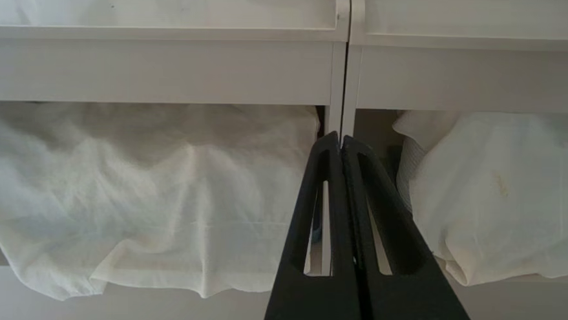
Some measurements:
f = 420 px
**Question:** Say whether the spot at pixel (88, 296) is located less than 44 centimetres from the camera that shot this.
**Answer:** No

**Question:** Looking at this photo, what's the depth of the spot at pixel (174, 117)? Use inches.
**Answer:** 32.3 inches

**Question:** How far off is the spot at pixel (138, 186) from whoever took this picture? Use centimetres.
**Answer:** 77.2 centimetres

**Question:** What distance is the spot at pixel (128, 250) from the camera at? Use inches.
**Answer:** 32.3 inches

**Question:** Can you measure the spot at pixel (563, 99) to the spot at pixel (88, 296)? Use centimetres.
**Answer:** 91.9 centimetres

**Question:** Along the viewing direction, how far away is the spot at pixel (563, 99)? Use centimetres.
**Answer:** 49.2 centimetres

